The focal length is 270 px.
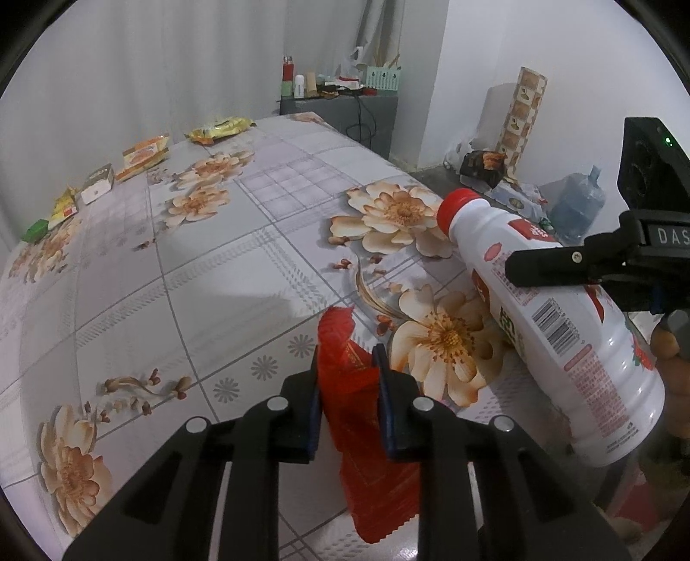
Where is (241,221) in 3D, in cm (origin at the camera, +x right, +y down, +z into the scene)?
(-8.9, -6.1, 21.2)

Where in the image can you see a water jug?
[577, 207]

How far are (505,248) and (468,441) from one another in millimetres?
110

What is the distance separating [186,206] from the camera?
0.227 meters

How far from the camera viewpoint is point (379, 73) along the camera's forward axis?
3.020ft

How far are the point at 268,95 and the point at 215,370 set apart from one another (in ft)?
3.524

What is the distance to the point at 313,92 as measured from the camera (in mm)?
859

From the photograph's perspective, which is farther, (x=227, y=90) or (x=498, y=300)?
(x=227, y=90)

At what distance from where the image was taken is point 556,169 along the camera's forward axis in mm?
1045

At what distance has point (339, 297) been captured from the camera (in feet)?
0.554

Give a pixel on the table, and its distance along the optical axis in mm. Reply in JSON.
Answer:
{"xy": [181, 275], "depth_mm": 171}

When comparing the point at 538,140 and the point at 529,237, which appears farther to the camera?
the point at 538,140

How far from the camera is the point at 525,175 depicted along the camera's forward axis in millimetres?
1213

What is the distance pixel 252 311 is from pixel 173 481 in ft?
0.392

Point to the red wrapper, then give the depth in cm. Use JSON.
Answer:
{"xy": [349, 367], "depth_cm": 9.8}

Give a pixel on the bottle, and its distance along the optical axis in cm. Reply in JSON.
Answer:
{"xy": [557, 318], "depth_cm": 9.6}

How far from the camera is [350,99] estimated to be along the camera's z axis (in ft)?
2.905

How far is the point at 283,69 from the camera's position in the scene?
0.796 m

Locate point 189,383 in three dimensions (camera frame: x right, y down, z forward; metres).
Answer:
(-0.087, 0.051, 0.124)

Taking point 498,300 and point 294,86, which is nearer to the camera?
point 498,300

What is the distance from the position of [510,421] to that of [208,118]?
1098mm
